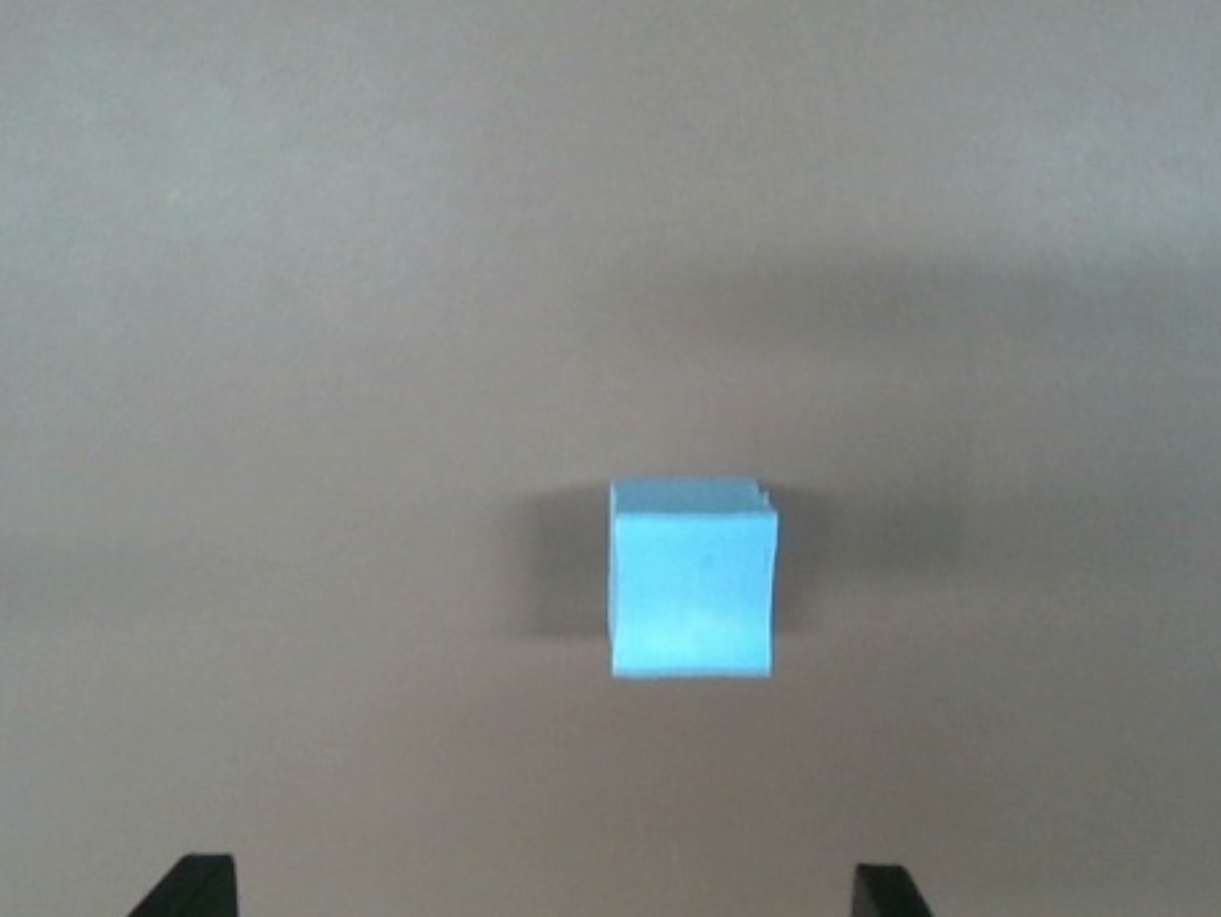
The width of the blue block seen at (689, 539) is 5.8 cm.
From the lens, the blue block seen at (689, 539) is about 37.4 cm away.
